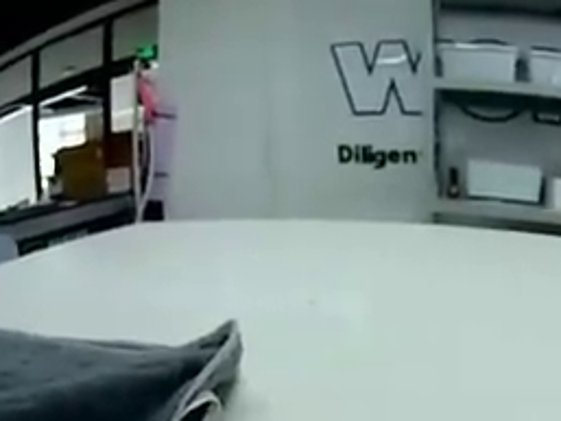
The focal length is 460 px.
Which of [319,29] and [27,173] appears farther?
[27,173]

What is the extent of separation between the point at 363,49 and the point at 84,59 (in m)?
2.596

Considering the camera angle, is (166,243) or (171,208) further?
(171,208)

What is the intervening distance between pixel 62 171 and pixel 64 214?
1117 millimetres

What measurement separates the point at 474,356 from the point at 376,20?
2594mm

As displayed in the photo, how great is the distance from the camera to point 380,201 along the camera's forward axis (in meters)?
2.640

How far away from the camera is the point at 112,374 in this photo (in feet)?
0.693

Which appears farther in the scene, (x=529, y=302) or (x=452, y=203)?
(x=452, y=203)

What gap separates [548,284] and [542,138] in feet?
7.081

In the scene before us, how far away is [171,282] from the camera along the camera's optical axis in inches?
21.81

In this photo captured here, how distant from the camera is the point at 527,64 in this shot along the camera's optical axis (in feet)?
6.716

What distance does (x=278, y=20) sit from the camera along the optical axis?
2.682 m

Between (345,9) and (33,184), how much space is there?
3306 millimetres

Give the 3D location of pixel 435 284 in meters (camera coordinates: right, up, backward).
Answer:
(0.172, -0.078, -0.488)

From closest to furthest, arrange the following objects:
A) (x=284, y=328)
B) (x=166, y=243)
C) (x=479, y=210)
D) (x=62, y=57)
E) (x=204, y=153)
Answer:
(x=284, y=328)
(x=166, y=243)
(x=479, y=210)
(x=204, y=153)
(x=62, y=57)

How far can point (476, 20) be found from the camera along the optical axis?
7.634 ft

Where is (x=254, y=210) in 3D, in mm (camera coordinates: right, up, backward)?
(-157, 2, -2809)

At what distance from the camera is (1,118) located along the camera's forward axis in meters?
4.284

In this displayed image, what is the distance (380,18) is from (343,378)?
263.4 cm

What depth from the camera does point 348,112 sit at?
8.690 ft

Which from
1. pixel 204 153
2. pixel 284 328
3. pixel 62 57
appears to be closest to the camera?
pixel 284 328

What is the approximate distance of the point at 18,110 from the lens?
4.178 m

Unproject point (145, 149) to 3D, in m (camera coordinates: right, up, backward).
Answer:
(-0.814, 0.401, -2.732)
